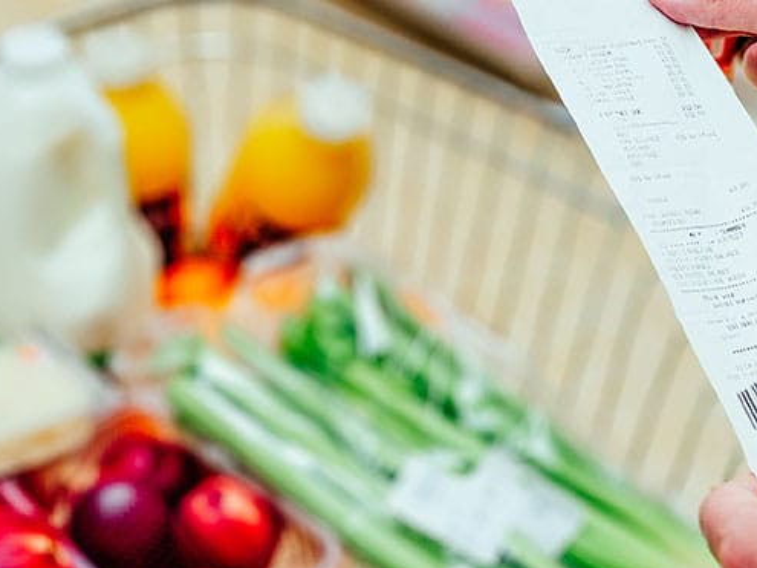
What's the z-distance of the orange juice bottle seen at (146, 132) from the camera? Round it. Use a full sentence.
The distance from the camera to the orange juice bottle seen at (146, 132) comes out to 1.30m.
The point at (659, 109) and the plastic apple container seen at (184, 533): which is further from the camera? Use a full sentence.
Of the point at (659, 109) and the plastic apple container seen at (184, 533), the more remote from the camera is the plastic apple container seen at (184, 533).
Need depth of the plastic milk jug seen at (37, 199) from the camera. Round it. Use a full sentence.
The distance from the camera to the plastic milk jug seen at (37, 199) is 1.19m.
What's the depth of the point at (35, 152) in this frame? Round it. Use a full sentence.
The z-distance from the camera to the point at (35, 152) is 1.16m.
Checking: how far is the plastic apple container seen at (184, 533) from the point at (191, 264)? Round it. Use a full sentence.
As the crow flies, the plastic apple container seen at (184, 533) to the point at (191, 264) is 0.31m.
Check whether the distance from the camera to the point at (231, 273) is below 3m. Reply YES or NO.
YES
